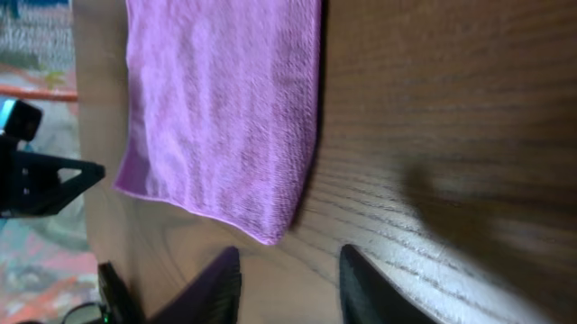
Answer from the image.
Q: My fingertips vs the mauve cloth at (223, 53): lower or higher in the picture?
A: lower
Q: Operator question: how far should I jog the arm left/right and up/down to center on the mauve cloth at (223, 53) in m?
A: 0.042m to the left; 0.056m up
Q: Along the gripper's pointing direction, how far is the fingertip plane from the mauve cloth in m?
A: 0.133m
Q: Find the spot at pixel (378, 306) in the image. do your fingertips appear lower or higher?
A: higher
